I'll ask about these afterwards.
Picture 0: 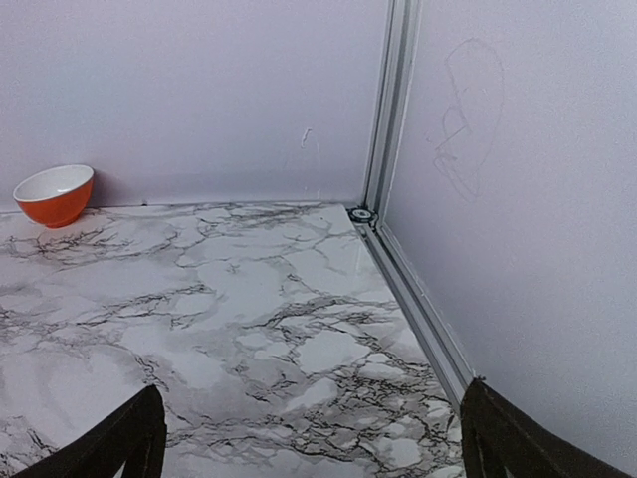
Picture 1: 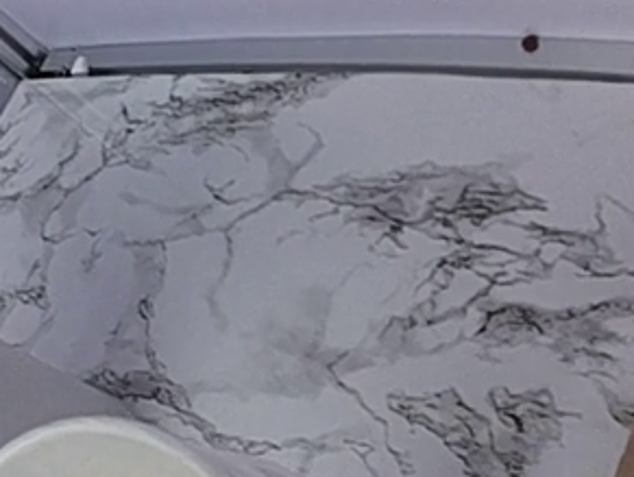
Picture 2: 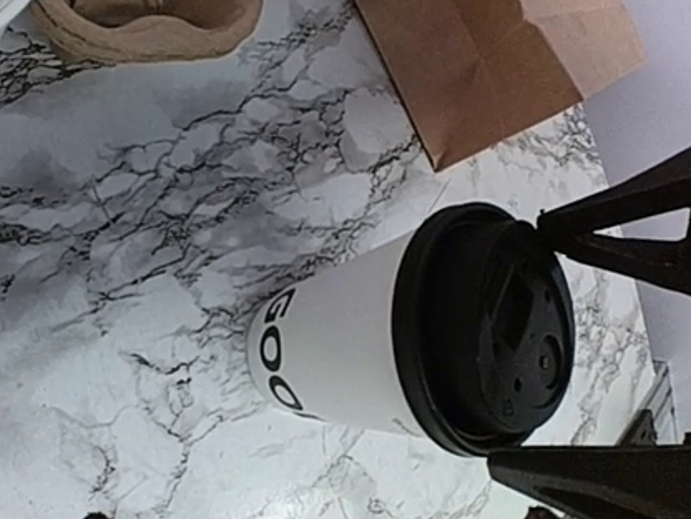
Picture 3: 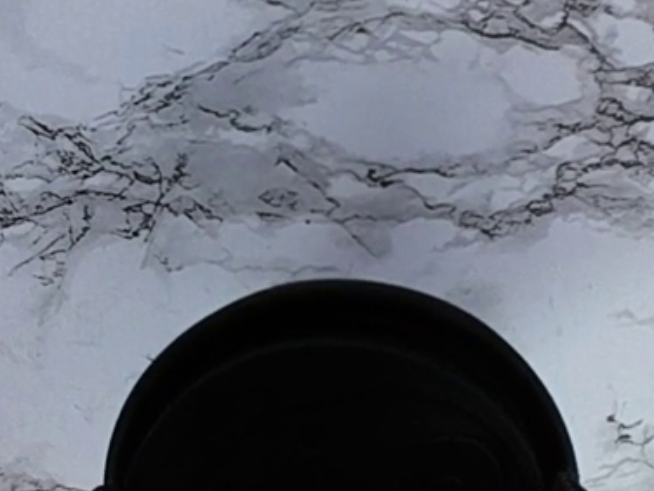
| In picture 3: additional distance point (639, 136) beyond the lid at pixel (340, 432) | 11.4 cm |
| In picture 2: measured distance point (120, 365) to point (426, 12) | 28.7 cm |
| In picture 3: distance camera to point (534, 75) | 21.1 cm |
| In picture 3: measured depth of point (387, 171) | 21.3 cm |
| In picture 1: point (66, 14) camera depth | 53.8 cm |
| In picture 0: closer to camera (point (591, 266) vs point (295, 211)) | point (591, 266) |
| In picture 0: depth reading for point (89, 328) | 24.3 cm |
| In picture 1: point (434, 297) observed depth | 30.5 cm |
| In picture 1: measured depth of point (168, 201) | 40.8 cm |
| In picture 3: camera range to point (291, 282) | 21.3 cm |
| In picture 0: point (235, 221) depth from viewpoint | 41.8 cm |
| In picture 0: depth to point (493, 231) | 27.6 cm |
